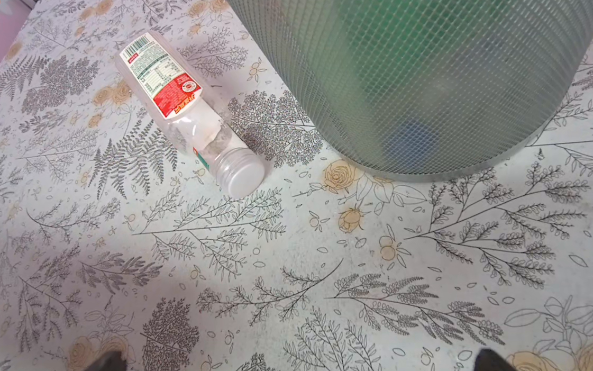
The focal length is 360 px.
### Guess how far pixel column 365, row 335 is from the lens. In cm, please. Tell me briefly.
Around 25.0cm.

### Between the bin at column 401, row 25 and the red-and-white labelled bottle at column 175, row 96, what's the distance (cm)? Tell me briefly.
24.1cm or so.

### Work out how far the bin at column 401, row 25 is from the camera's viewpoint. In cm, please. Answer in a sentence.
That's 14.5cm.

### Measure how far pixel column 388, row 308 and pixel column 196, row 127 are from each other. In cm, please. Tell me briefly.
21.3cm

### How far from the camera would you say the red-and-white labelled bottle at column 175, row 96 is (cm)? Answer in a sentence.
Its depth is about 32.8cm.

